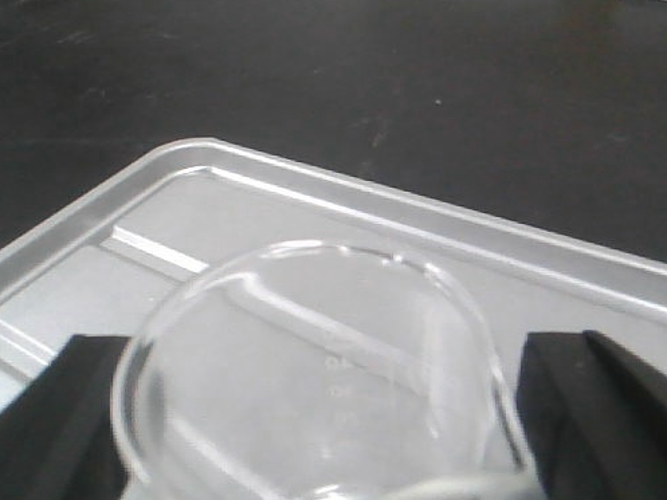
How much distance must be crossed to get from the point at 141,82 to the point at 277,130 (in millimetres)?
81

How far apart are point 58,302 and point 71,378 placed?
0.08 metres

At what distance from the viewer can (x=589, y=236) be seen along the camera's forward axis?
0.18 metres

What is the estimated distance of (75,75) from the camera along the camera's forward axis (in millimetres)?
294

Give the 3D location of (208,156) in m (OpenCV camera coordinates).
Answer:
(-0.041, -0.031, 0.216)

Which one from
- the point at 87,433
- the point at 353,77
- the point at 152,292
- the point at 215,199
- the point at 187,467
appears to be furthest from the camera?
the point at 353,77

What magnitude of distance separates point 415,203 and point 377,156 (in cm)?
3.7

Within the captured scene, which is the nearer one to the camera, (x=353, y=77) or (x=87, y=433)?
(x=87, y=433)

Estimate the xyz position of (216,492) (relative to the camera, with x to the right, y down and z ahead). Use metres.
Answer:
(-0.024, 0.050, 0.141)

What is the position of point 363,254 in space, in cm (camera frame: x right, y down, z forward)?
(0.8, 0.1, 18.4)

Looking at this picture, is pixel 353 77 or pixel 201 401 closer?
pixel 201 401

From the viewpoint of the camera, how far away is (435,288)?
17.7cm

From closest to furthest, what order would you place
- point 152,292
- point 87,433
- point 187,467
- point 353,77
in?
point 87,433 → point 187,467 → point 152,292 → point 353,77

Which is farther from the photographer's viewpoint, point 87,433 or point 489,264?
point 489,264

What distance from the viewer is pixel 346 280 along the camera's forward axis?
18.5 centimetres

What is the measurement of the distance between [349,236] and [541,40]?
0.520 ft

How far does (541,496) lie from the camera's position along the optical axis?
5.19 inches

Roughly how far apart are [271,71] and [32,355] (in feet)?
0.55

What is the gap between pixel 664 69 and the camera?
25.6 centimetres

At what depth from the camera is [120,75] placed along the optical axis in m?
0.29

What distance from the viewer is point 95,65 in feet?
0.99

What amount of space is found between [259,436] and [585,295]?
0.271ft

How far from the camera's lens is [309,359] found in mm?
164
